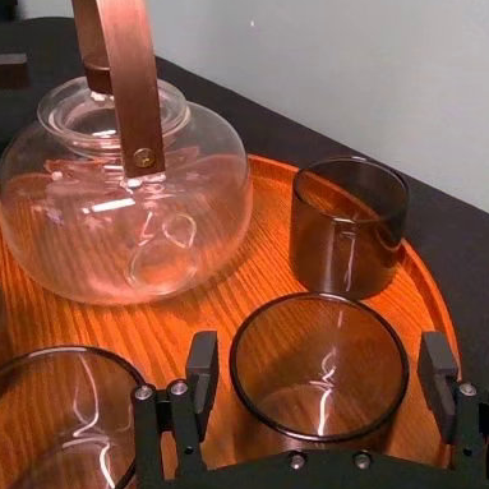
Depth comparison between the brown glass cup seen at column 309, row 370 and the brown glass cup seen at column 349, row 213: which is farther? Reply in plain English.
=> Of the brown glass cup seen at column 309, row 370 and the brown glass cup seen at column 349, row 213, the one sitting further away is the brown glass cup seen at column 349, row 213.
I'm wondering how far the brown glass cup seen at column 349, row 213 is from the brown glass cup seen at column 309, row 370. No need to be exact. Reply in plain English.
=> In the real scene, the brown glass cup seen at column 309, row 370 and the brown glass cup seen at column 349, row 213 are separated by 12 cm, point to point.
